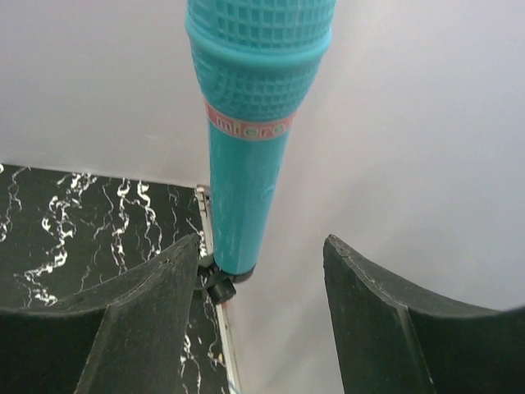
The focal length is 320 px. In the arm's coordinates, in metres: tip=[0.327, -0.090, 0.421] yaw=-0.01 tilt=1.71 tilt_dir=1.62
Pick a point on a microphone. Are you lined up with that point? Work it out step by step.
Microphone: at (250, 123)
Where the gripper would land if it went straight down: below the image
Offset right in the image ≈ -0.027 m
Offset up in the image ≈ -0.001 m
Image right, in the arm's axes = (cos(yaw), sin(yaw)) = (cos(-0.01), sin(-0.01)) = (1.000, -0.010)
Image up, in the arm's axes = (-sin(yaw), cos(yaw)) = (0.010, 1.000)
Move = offset right * image right + offset up * image up = -0.027 * (1.000, -0.010) + (-0.001) * (0.010, 1.000) = (-0.027, -0.001) m
Target = tip + move = (0.327, -0.090) + (-0.027, -0.001) = (0.300, -0.091) m
Distance to move = sqrt((-0.027)^2 + (-0.001)^2) = 0.027 m
Lined up (within 0.02 m)? 0.027 >= 0.02, so no
